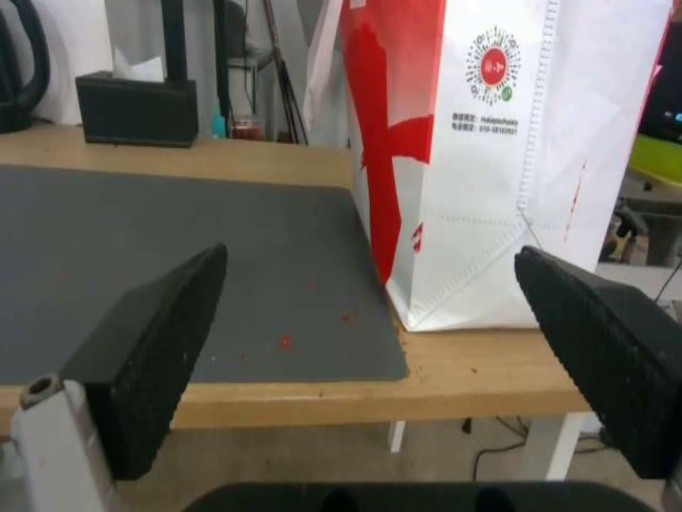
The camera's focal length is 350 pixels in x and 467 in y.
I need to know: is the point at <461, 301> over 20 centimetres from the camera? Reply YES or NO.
YES
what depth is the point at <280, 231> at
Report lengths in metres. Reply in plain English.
In camera coordinates, the point at <280, 231> has a depth of 0.480 metres.
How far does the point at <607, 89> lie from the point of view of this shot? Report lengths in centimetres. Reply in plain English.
From the lens, the point at <607, 89> is about 27.6 centimetres away.
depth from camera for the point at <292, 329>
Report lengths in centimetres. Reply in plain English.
The camera is separated from the point at <292, 329> by 32.8 centimetres.
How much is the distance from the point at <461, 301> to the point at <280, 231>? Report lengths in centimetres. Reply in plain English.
Measured point to point, the point at <461, 301> and the point at <280, 231> are 25.8 centimetres apart.
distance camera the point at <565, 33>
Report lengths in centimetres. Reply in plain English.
Seen from the camera, the point at <565, 33> lies at a depth of 26.4 centimetres.
